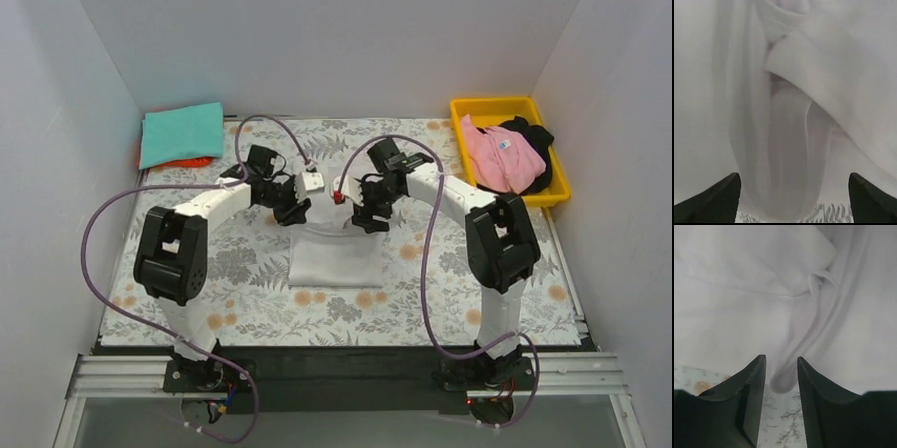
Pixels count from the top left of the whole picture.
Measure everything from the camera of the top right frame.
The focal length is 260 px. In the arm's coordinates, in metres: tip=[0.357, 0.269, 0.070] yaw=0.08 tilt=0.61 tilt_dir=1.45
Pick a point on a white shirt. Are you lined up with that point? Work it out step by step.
White shirt: at (779, 168)
Where the gripper would land if lowered vertically: (786, 156)
Gap right in the picture ≈ -0.006 m
Gap up in the picture ≈ -0.009 m
Picture right, in the arm's axes = (cos(yaw), sin(yaw)) = (cos(0.08), sin(0.08)) = (0.997, 0.080)
Picture up, in the arm's axes = (-sin(yaw), cos(yaw)) = (-0.080, 0.997)
Move = gap right * picture right + gap up * picture up = -0.006 * (0.997, 0.080) + (-0.009) * (-0.080, 0.997) = (-0.005, -0.009) m
New position = tip + move = (0.357, 0.269) + (-0.005, -0.009) = (0.352, 0.260) m
Distance to move = sqrt((-0.005)^2 + (-0.009)^2) = 0.010 m
Lined up (within 0.02 m)? 0.010 < 0.02, so yes
